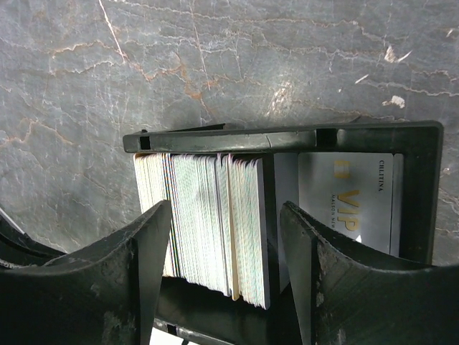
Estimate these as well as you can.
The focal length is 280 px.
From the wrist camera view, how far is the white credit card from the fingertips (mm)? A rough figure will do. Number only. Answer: 80
